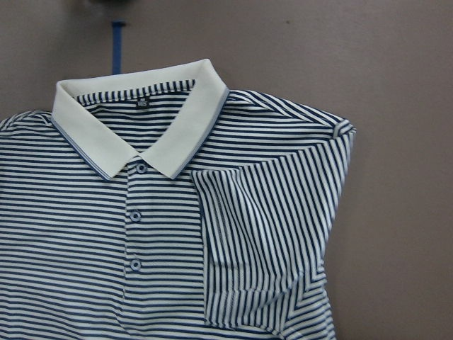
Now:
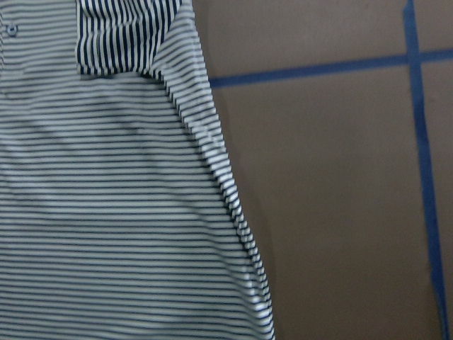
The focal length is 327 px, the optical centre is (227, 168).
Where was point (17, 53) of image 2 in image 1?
[139, 289]
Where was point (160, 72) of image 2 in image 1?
[287, 333]
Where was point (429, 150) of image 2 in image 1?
out of view
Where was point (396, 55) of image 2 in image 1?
out of view
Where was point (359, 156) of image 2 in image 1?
out of view
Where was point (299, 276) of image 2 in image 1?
out of view
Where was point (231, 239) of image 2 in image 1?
out of view
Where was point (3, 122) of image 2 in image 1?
out of view
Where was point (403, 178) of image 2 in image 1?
out of view
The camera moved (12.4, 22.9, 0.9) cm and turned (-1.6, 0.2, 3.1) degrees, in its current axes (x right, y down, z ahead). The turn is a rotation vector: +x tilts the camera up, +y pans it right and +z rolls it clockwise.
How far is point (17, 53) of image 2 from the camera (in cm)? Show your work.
Same point in image 1: (139, 289)
Lens distortion: small
Without the rotation = (139, 289) rotated by (1.6, -0.2, -3.1) degrees = (145, 283)
Shift in y = 283 − 53 = 230 px
Pixels from centre = 283 − 168 = 115 px
Depth = (focal length × move down − pixels from centre × move ahead) ÷ shift = (327 × 22.9 − 115 × 0.9) ÷ 230 = (7488.3 − 103.5) ÷ 230 = 7384.8 ÷ 230 = 32.1 cm
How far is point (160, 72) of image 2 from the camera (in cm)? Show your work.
Same point in image 1: (287, 333)
Lens distortion: small
Without the rotation = (287, 333) rotated by (1.6, -0.2, -3.1) degrees = (293, 318)
Shift in y = 318 − 72 = 246 px
Pixels from centre = 318 − 168 = 150 px
Depth = (focal length × move down − pixels from centre × move ahead) ÷ shift = (327 × 22.9 − 150 × 0.9) ÷ 246 = (7488.3 − 135) ÷ 246 = 7353.3 ÷ 246 = 29.9 cm
